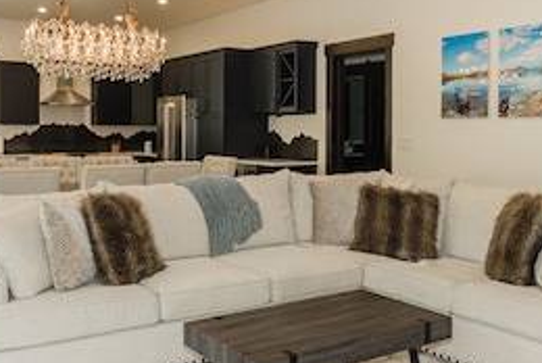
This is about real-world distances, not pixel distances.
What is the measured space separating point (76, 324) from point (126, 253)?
53 centimetres

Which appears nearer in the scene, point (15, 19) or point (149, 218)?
point (149, 218)

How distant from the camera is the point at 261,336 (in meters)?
2.81

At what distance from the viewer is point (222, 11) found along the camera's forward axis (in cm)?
912

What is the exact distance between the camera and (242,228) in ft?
14.6

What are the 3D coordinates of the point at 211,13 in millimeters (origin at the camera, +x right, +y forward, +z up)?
(-825, 9246, 2285)

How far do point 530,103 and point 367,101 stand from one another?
2049mm

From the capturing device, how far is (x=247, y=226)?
4.46 meters

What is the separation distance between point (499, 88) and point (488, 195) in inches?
67.1

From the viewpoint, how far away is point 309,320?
3.05 meters

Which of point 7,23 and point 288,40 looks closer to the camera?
point 288,40

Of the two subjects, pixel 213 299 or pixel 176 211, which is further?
pixel 176 211

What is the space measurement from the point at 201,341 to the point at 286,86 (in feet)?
17.6

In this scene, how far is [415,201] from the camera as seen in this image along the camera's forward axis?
4395 mm

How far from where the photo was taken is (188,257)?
4145 mm

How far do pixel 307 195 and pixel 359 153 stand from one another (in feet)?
8.36

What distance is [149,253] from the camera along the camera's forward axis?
3.66 metres

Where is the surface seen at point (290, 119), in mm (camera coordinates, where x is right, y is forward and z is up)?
(227, 8214, 739)

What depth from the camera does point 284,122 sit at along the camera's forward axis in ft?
27.3

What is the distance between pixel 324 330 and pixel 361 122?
4635 mm

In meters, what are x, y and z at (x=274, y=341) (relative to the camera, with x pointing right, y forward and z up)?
(0.01, 2.76, -0.66)

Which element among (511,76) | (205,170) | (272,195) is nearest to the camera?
(272,195)

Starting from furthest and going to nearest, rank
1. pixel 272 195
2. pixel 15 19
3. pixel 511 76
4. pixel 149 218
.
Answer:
pixel 15 19
pixel 511 76
pixel 272 195
pixel 149 218
